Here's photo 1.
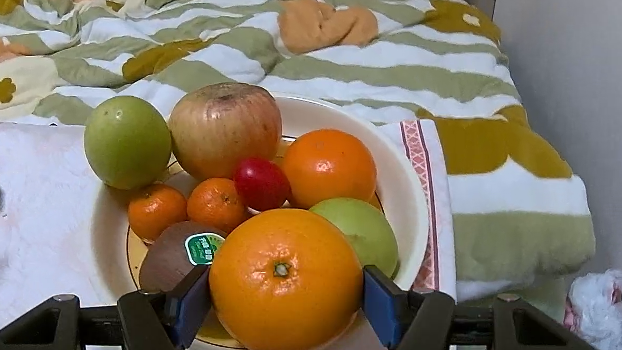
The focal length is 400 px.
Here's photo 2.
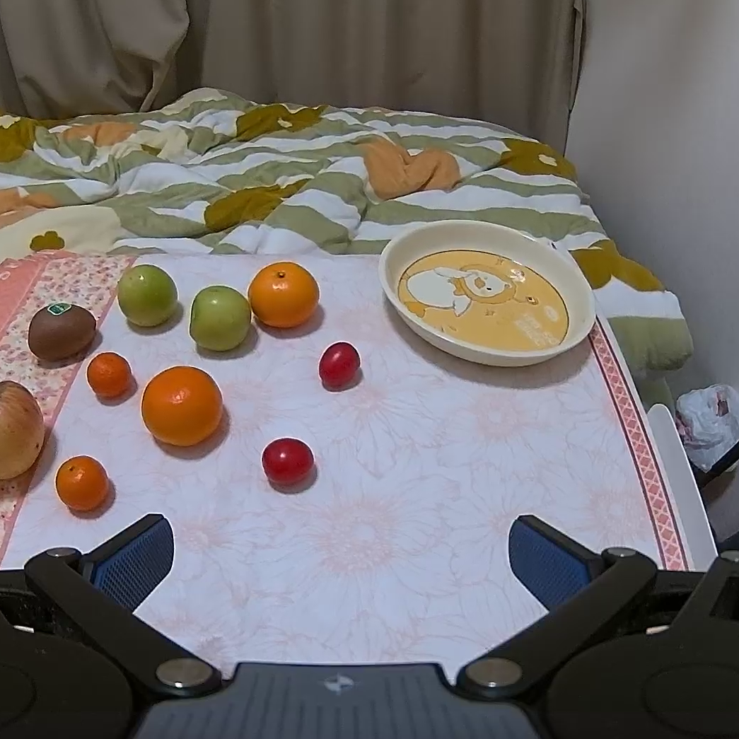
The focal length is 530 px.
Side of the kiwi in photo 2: left.
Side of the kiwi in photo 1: left.
